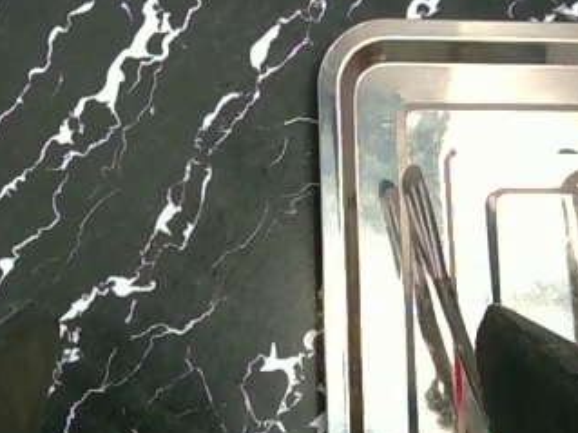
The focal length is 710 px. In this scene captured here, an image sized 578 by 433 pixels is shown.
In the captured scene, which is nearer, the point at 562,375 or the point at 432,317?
the point at 562,375

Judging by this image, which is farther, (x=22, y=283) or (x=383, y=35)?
(x=383, y=35)

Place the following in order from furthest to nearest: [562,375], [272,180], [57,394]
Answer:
1. [272,180]
2. [57,394]
3. [562,375]

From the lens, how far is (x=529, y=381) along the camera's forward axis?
11.8 centimetres

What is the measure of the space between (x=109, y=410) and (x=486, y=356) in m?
0.227

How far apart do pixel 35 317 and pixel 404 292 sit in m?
0.234

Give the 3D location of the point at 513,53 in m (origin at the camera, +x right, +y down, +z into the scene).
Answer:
(0.117, -0.085, 0.375)

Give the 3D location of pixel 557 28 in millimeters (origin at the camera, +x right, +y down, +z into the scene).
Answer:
(141, -99, 378)

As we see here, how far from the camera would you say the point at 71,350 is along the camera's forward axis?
32.8cm

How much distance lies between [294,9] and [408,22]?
60 millimetres

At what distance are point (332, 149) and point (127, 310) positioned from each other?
0.415ft

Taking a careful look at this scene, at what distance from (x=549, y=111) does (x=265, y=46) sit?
151 millimetres

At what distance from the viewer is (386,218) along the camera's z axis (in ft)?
1.154

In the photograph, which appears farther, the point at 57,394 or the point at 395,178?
the point at 395,178

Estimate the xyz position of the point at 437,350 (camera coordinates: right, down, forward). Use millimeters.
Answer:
(71, 64, 341)

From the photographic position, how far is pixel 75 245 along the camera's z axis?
337 mm

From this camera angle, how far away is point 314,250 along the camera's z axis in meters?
0.346

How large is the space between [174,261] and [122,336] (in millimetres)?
43

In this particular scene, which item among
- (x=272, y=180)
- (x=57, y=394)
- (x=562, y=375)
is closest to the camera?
(x=562, y=375)

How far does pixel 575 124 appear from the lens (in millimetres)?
370

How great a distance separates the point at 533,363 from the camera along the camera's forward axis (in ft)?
0.384

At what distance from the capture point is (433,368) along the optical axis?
33.9 centimetres

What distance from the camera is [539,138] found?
36.7 cm
